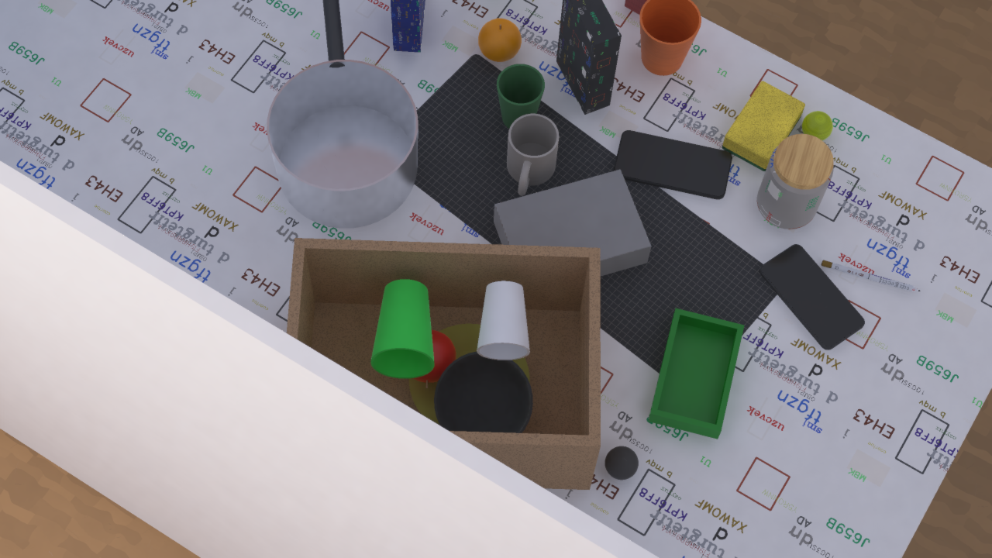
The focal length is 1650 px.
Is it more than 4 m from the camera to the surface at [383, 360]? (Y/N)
N.
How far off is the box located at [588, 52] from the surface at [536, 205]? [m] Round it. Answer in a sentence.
The distance is about 0.2 m.
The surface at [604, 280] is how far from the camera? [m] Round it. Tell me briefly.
About 2.2 m.
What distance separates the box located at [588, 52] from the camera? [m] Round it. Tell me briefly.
Close to 2.2 m.
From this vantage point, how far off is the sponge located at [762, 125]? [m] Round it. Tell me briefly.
2.3 m from the camera.
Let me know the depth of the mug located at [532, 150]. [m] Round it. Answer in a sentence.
It's roughly 2.3 m from the lens.
